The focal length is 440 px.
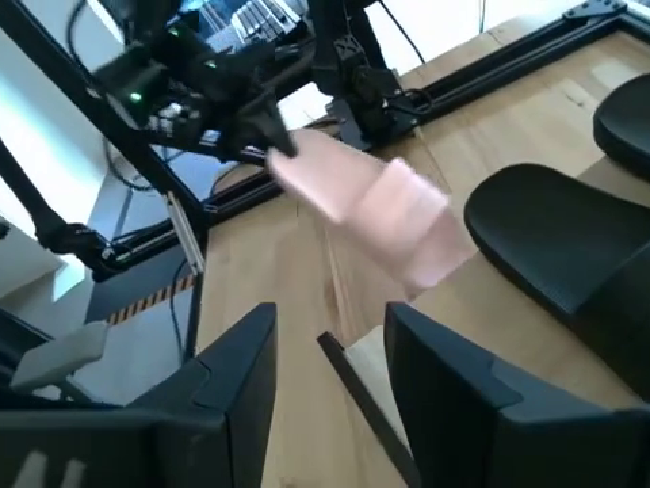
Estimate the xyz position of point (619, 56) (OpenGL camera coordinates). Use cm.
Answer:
(40.5, 25.9, -63.5)

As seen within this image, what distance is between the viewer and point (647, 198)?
1.035ft

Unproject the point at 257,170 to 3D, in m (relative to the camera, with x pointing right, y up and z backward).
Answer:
(-0.137, 0.148, -0.882)

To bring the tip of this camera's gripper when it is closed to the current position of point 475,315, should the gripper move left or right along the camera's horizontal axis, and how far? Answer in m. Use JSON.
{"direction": "right", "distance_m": 0.102}

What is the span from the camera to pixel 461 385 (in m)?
0.069

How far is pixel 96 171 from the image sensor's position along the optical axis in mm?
3694

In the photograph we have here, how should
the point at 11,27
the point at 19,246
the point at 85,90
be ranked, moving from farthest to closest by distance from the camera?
the point at 19,246 > the point at 85,90 > the point at 11,27

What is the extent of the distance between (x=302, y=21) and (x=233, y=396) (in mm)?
1157

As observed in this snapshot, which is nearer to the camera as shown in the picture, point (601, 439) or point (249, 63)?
point (601, 439)

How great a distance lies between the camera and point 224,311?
0.676m

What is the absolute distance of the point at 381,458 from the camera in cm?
43.2

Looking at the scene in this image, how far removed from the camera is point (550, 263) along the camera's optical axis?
292 millimetres

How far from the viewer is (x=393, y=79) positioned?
27.37 inches

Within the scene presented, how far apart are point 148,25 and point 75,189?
3.521 m

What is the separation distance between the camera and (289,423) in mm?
501

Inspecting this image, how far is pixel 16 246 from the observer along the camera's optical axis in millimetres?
3010

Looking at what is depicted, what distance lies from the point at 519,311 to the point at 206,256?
23.67 inches

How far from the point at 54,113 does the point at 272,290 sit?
3630mm

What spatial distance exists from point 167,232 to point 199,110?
1.587 ft

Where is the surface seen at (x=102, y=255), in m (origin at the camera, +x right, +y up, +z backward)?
(-0.465, -0.024, -0.882)

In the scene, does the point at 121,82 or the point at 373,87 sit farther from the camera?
the point at 373,87

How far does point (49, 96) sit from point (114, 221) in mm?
1131

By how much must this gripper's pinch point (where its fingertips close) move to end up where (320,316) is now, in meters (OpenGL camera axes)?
(-0.010, -0.077, -0.472)

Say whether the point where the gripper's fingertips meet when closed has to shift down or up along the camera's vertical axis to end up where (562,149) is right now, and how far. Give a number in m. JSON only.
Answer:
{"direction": "up", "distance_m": 0.137}

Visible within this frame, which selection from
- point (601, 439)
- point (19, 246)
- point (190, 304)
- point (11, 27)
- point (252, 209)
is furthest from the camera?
point (19, 246)

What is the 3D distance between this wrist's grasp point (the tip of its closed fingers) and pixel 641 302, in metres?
0.180

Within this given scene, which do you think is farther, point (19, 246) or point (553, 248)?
point (19, 246)
